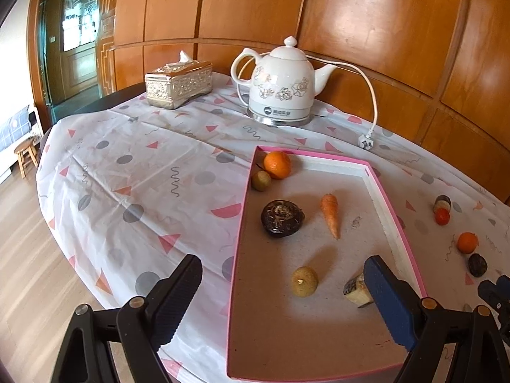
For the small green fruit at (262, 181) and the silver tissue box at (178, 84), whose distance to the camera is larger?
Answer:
Measured from the camera, the farther of the small green fruit at (262, 181) and the silver tissue box at (178, 84) is the silver tissue box.
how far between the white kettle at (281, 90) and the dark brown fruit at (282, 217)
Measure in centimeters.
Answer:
The dark brown fruit at (282, 217) lies at a distance from the white kettle at (281, 90) of about 29.1 cm.
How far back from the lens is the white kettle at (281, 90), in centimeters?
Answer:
Looking through the camera, the white kettle at (281, 90) is about 40.3 cm away.
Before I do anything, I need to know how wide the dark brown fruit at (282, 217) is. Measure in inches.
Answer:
The dark brown fruit at (282, 217) is roughly 1.7 in across.
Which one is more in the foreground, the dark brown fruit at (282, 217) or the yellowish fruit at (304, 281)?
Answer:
Between the dark brown fruit at (282, 217) and the yellowish fruit at (304, 281), the one more in the foreground is the yellowish fruit.
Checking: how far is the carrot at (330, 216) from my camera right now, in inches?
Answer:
The range from the camera to the carrot at (330, 216) is 10.1 in.
